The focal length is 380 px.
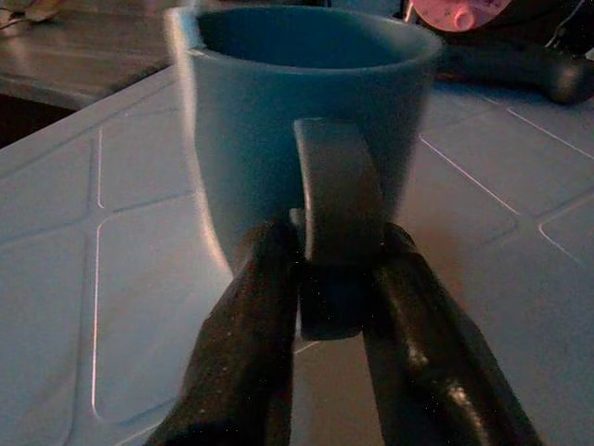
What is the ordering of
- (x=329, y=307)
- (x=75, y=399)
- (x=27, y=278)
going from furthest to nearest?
(x=27, y=278) > (x=75, y=399) > (x=329, y=307)

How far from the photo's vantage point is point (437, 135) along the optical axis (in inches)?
10.26

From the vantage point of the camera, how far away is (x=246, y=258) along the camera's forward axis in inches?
2.95

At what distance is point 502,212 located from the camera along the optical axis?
0.192m

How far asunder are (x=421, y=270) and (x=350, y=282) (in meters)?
0.014

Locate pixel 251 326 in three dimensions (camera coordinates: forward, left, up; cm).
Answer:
(6.1, 0.7, -1.7)

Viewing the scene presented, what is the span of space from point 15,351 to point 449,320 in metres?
0.139

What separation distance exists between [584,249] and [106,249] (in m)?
0.217

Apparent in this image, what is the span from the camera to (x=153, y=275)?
6.04 inches

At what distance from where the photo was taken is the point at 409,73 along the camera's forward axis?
0.088 m

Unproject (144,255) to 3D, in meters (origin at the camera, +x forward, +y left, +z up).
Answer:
(0.163, 0.066, -0.016)

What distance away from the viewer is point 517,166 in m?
0.228

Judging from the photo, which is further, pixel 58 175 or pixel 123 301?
pixel 58 175

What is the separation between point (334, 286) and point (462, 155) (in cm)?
19.6

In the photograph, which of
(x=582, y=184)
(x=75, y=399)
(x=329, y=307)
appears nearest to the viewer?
(x=329, y=307)

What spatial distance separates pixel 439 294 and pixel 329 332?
0.088 ft

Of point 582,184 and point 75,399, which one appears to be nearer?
point 75,399

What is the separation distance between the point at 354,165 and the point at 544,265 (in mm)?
135

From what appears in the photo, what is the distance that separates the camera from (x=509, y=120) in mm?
284

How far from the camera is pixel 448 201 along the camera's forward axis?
7.81 inches

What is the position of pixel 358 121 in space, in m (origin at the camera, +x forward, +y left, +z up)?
(0.086, -0.014, 0.022)

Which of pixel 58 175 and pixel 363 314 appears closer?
pixel 363 314

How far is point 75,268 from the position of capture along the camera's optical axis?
0.157 m
